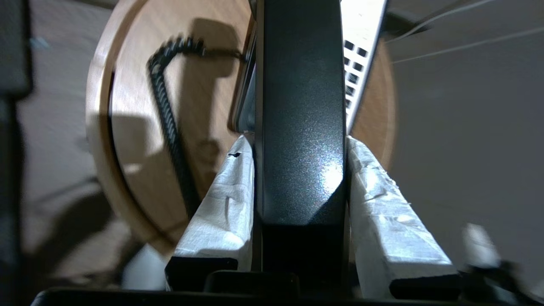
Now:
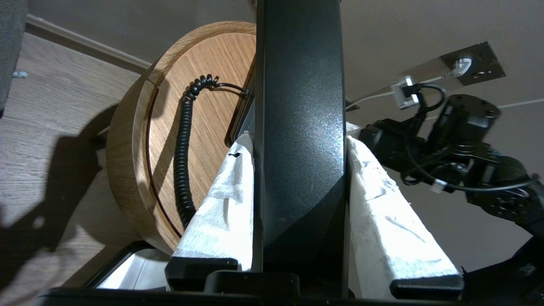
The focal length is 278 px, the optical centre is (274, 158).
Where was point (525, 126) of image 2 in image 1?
out of view
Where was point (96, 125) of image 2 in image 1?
hidden
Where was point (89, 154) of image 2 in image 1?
hidden
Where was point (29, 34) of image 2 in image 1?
out of view
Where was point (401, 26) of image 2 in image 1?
out of view
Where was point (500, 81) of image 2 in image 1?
out of view
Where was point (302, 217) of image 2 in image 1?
moved
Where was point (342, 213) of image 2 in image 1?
on the gripper
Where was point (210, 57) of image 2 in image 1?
[184, 6]
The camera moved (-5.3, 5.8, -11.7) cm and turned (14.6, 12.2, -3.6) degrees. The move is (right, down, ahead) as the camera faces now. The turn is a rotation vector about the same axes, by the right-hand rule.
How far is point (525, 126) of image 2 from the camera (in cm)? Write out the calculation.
Same point in image 1: out of view, so can't triangulate
Depth ~ 80.5 cm
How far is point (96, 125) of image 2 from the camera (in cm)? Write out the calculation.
Same point in image 1: hidden, so can't triangulate
Depth ~ 78.6 cm
